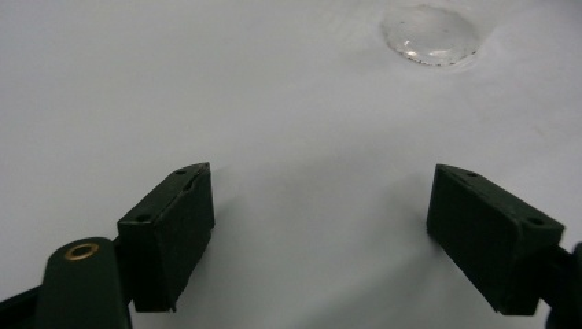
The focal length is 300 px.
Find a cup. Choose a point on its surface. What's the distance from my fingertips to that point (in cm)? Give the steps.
Where the fingertips would meet: at (316, 184), depth ≈ 11.4 cm
Cup: at (435, 30), depth ≈ 14.8 cm
Ahead = object depth - fingertip depth = 14.8 - 11.4 = 3.4 cm
Right of the fingertips ≈ 6.3 cm
Down from the fingertips ≈ -7.5 cm
Distance = √(ahead² + right² + down²) = √(3.4² + 6.3² + (-7.5)²) = 10.4 cm
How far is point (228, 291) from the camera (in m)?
0.094
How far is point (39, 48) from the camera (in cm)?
14.9
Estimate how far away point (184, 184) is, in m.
0.077
